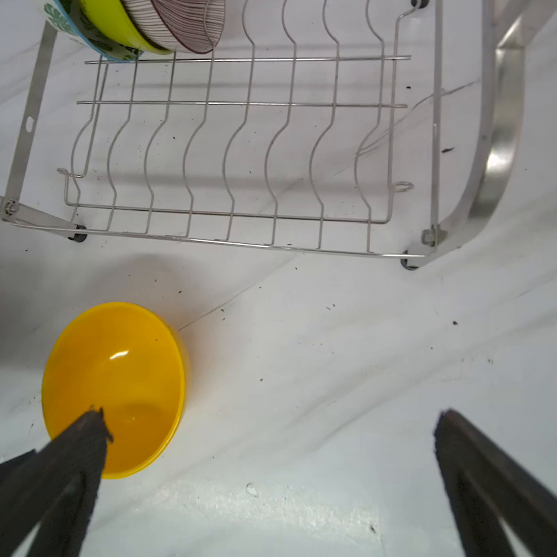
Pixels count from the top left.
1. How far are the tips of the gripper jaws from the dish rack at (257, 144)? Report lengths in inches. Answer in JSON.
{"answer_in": 10.2}
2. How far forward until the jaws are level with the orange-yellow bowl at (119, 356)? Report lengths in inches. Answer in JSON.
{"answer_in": 6.2}
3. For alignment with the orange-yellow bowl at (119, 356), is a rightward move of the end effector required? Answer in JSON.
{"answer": false}
